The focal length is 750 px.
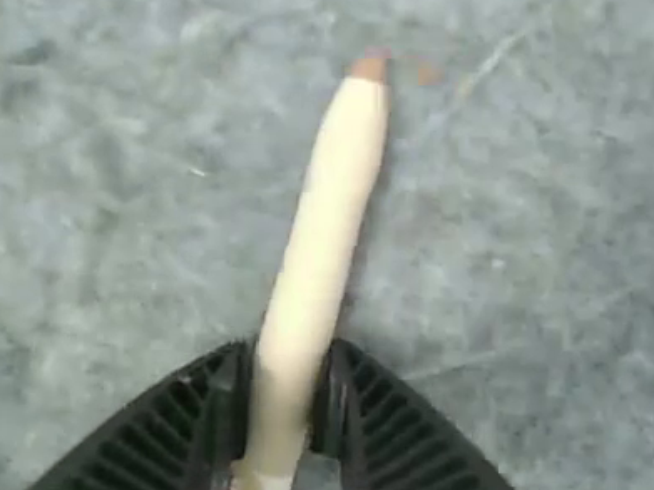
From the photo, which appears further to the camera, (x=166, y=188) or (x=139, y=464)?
(x=166, y=188)

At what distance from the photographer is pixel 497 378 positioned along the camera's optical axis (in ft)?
0.48

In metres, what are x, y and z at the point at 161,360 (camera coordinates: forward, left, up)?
(0.150, 0.033, -0.023)

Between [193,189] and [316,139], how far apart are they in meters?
0.03

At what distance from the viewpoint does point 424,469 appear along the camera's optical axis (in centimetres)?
10.2

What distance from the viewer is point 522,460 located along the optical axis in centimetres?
14.6

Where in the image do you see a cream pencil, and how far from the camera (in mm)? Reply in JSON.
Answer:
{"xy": [328, 214], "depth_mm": 140}

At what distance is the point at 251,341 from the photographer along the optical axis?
0.492 feet

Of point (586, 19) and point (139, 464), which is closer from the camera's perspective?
point (139, 464)

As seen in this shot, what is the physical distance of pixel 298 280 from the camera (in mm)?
140

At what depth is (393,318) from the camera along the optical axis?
0.478ft

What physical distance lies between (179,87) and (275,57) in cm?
1.9

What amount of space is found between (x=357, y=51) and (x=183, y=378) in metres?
0.07

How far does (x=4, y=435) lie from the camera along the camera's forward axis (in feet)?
0.48

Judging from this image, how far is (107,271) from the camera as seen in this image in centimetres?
14.7

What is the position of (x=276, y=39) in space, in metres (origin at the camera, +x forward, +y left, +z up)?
(0.145, 0.010, 0.040)

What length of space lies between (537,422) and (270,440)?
0.05 metres
